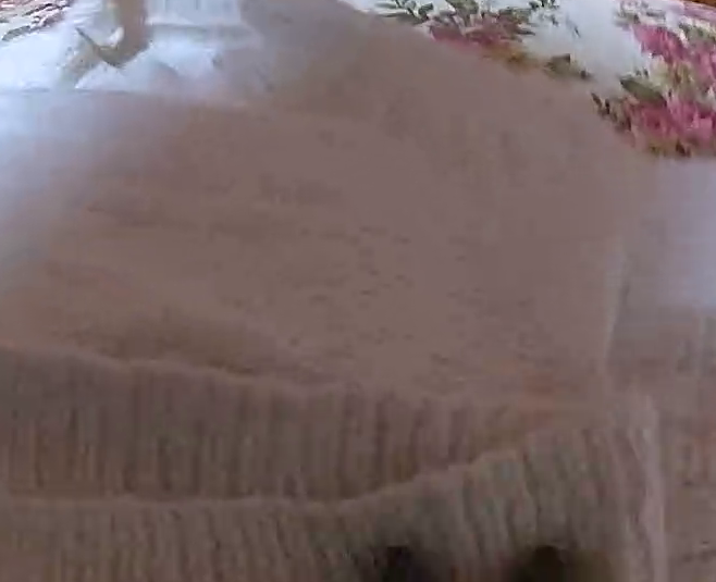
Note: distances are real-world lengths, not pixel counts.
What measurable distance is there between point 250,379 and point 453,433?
0.046 m

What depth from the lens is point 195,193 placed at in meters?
0.201

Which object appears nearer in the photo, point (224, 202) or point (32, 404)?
point (32, 404)

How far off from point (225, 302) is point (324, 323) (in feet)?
0.085

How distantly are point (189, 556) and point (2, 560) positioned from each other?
0.145 feet

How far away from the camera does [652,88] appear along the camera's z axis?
292 millimetres

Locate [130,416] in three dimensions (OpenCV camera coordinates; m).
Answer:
(-0.051, 0.026, 0.141)

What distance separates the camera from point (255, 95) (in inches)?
9.29

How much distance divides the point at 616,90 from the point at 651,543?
23.4 cm

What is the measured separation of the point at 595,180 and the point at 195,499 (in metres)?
0.154

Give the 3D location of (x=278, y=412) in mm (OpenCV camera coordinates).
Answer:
(-17, 26, 141)

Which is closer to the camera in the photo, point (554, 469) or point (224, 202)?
point (554, 469)

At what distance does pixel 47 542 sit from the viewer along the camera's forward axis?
12.4cm

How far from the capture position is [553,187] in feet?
0.670

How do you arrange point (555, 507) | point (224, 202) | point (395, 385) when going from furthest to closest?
point (224, 202)
point (395, 385)
point (555, 507)

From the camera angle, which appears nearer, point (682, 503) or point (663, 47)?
point (682, 503)

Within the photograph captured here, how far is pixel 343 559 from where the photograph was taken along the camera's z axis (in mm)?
121

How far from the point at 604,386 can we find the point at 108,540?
0.117 meters

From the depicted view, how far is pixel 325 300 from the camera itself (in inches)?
6.75

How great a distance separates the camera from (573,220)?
0.193 metres

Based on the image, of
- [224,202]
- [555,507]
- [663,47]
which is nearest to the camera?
[555,507]

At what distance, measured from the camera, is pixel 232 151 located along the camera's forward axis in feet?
0.705

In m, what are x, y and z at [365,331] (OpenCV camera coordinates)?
(0.002, 0.010, 0.163)
